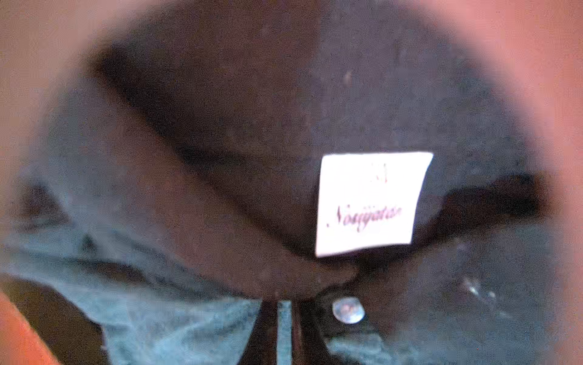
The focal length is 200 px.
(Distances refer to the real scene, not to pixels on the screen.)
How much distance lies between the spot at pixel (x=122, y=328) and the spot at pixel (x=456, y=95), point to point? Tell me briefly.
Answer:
That's roughly 0.181 metres.
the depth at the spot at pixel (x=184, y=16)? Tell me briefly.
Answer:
Its depth is about 0.064 metres.
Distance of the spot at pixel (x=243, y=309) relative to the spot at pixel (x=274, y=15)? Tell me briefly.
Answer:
That's roughly 0.109 metres.
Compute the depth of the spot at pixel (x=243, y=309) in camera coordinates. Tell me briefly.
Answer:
Its depth is about 0.095 metres.
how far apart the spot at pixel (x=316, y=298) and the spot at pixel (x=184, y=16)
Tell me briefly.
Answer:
My estimate is 0.108 metres.
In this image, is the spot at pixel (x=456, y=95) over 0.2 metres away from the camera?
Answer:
No.
